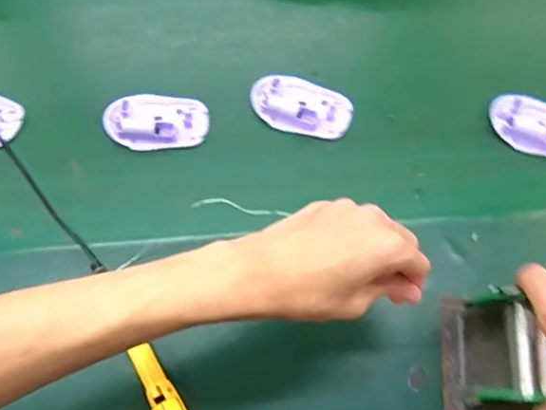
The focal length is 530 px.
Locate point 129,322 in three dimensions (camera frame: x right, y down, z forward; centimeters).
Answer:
(-7.7, 6.3, 28.4)

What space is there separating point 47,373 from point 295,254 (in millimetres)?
153

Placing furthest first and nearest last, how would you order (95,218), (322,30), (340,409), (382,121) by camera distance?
(322,30) → (382,121) → (95,218) → (340,409)

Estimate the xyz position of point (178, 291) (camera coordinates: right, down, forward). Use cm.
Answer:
(-5.2, 4.8, 29.5)

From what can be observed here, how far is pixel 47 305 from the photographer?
28.3 cm

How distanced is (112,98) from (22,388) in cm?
32.8

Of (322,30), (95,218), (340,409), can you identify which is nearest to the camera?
(340,409)

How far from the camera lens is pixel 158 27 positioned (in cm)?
57.2

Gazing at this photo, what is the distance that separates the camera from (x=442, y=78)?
0.55m

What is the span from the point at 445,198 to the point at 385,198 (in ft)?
0.18

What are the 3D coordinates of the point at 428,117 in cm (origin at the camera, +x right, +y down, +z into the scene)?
(15.2, -8.6, 53.0)

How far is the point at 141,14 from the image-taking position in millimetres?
578

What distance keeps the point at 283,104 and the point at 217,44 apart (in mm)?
110

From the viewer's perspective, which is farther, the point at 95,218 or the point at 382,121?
the point at 382,121

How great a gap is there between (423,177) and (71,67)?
37.3cm

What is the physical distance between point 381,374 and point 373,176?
18.1 cm

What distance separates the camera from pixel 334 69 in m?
0.56

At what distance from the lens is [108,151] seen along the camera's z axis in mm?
508

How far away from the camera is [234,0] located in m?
0.59

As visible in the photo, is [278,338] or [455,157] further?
[455,157]

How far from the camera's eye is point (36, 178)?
495 mm

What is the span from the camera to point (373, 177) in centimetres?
50.9

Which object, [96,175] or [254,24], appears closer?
[96,175]
